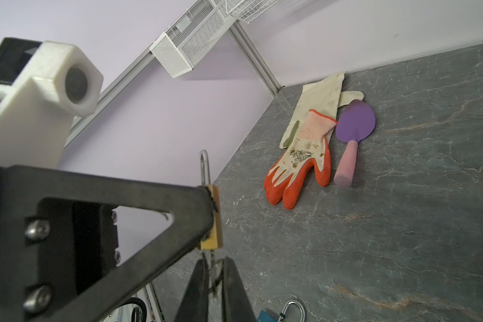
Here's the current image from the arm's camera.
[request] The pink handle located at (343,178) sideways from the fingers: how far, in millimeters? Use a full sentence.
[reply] To line the gripper up with the pink handle located at (343,178), it needs to move 210 millimeters to the right.
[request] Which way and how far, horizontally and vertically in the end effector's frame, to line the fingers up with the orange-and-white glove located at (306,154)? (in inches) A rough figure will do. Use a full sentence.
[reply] To center the orange-and-white glove located at (306,154) on the tool axis, the gripper moves 8 inches to the right and 6 inches down.
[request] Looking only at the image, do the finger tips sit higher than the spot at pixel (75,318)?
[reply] Yes.
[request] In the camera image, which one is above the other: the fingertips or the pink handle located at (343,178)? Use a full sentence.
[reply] In the camera image, the pink handle located at (343,178) is above the fingertips.
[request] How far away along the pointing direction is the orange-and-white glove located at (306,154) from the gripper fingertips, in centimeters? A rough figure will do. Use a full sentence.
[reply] The fingertips would draw even with the orange-and-white glove located at (306,154) after a forward move of 35 centimeters.
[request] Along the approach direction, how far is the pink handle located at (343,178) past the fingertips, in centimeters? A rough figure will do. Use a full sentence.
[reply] Moving straight along its axis, the tool tip reaches the level of the pink handle located at (343,178) after 23 centimeters.
